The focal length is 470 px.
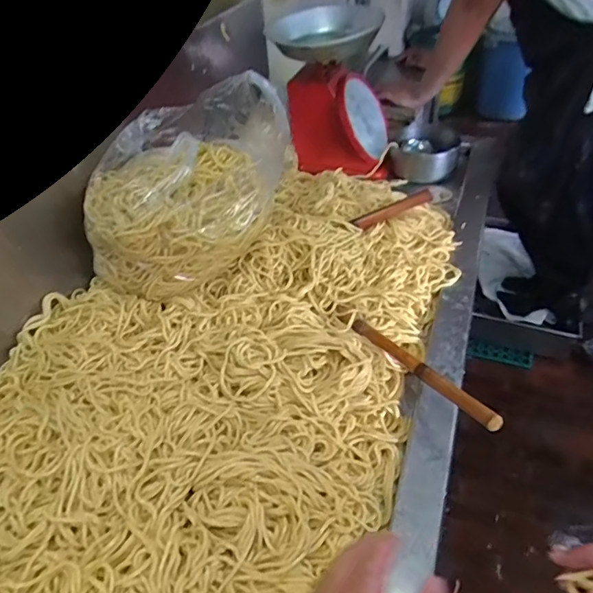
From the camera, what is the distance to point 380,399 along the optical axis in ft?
2.033

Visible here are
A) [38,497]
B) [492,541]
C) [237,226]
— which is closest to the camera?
[38,497]

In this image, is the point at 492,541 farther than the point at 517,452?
No

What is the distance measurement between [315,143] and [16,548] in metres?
0.981

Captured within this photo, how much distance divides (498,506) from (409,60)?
1659 millimetres

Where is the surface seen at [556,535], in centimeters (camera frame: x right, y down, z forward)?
(69.5, 64.0, 125.2)

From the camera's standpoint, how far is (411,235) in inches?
33.91

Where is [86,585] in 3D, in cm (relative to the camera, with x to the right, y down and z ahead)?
(-19.8, 27.2, 44.0)

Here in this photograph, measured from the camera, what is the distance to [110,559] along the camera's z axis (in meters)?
0.467

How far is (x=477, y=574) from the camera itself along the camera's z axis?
117.1 cm

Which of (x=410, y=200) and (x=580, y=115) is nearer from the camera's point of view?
(x=410, y=200)

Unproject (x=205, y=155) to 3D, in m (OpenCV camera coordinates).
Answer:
(-0.144, -0.224, 0.742)

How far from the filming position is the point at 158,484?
0.522 m

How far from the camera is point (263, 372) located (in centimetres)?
62.7

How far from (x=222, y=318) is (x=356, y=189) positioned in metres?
0.447

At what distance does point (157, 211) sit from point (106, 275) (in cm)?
16.2

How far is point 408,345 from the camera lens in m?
0.709

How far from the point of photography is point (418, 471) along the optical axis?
0.556 meters

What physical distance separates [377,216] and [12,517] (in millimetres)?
694

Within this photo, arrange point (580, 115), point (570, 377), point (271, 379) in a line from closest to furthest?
point (271, 379), point (580, 115), point (570, 377)

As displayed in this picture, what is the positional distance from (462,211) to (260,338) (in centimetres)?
58.5

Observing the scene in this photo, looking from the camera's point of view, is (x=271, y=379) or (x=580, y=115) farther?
(x=580, y=115)

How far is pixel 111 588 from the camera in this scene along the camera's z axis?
43.7 cm
